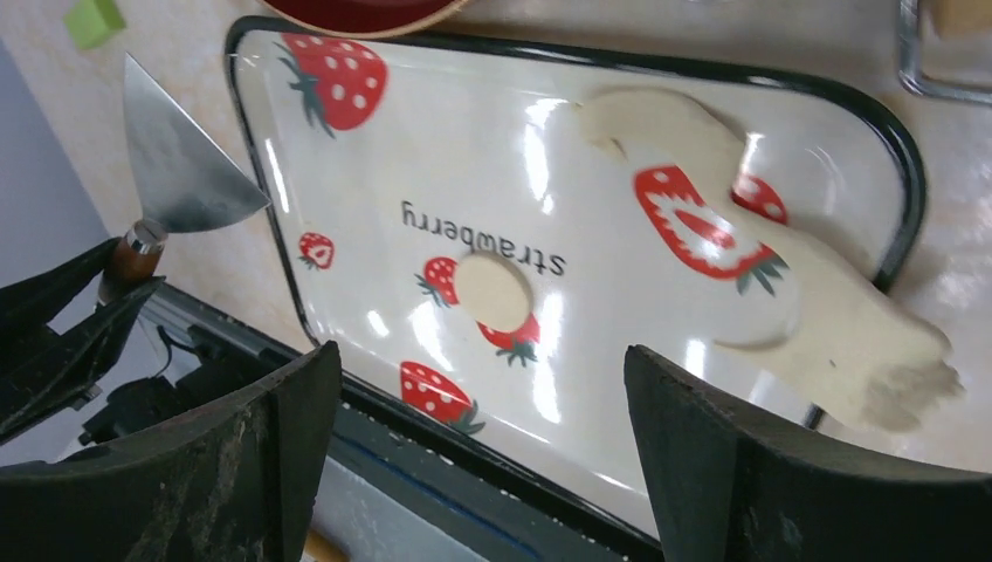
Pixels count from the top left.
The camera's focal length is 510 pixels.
Q1. Which way is the strawberry tray at (425, 158) from the fingertips, left or right, and how far? Reply in plain English.
A1. Just about 3.3 cm left.

Q2. What is the remaining forward travel for the fingers to reach the strawberry tray at (425, 158)? Reply in plain English.
A2. That'd be 14.4 cm.

